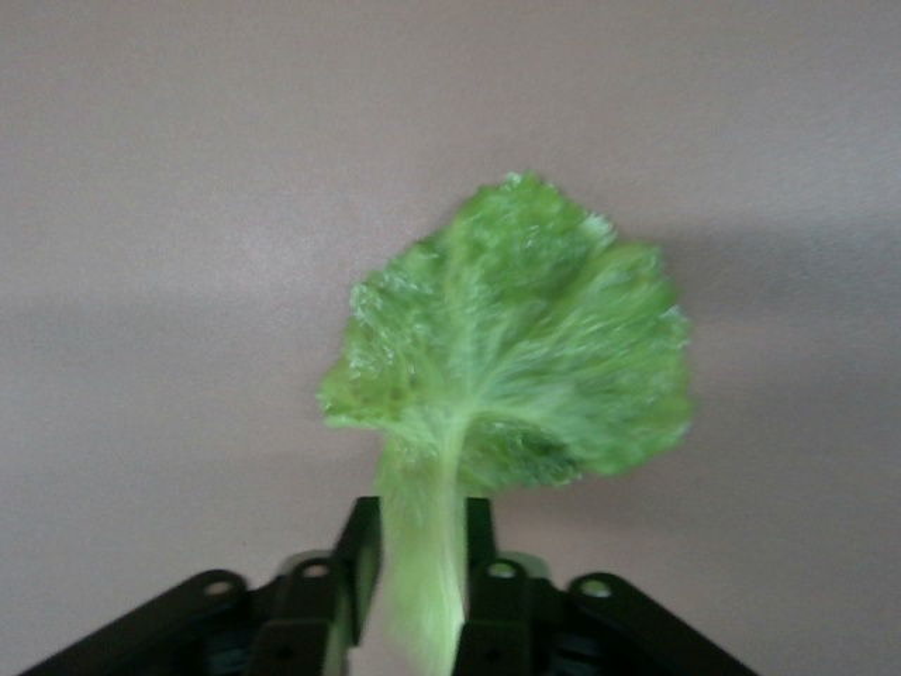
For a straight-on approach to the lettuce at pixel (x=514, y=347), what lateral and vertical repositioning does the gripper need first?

right 0.029 m and up 0.060 m

